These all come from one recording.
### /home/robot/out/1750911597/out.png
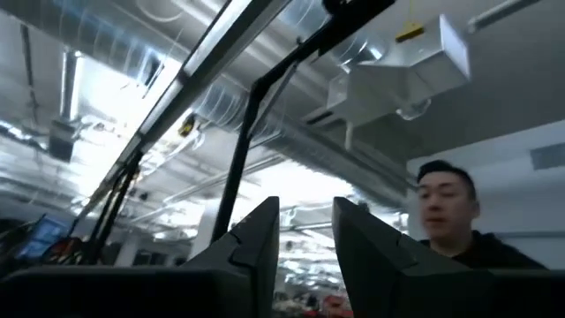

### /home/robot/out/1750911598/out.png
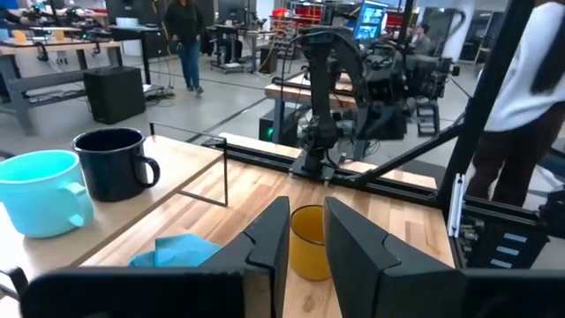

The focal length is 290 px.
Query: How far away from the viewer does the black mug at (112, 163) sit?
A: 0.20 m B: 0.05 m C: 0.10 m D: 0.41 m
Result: D
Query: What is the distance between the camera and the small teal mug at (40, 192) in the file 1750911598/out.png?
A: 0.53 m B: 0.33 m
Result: B
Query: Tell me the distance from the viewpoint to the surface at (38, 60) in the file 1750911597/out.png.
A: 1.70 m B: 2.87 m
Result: B
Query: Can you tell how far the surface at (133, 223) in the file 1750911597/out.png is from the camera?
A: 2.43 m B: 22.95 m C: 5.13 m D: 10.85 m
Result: C
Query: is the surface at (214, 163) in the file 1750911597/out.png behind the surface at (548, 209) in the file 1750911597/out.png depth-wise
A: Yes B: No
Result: A
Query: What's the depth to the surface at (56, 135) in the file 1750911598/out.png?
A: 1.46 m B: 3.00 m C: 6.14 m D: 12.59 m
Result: B
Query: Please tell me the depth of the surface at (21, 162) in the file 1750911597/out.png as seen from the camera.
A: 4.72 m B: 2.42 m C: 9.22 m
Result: A
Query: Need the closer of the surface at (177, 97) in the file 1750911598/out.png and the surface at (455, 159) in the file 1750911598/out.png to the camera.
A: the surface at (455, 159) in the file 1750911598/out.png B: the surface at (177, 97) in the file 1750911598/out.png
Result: A
